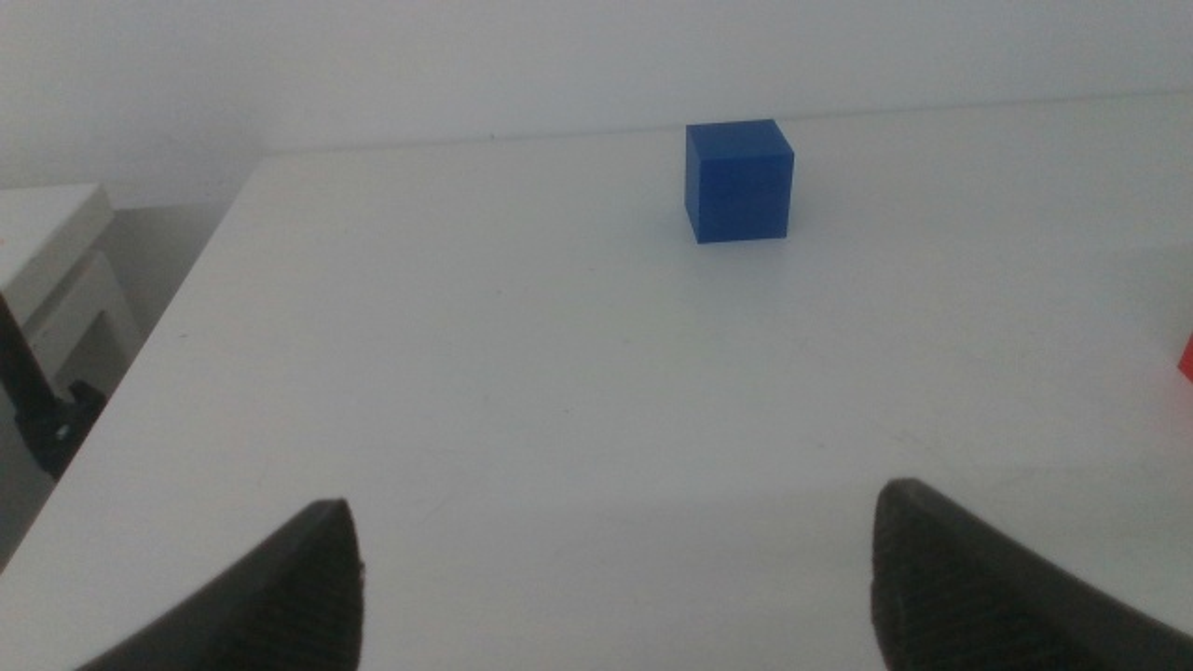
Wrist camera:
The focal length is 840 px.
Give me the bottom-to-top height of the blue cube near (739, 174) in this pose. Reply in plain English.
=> In this pose, the height of the blue cube near (739, 174) is 2.2 inches.
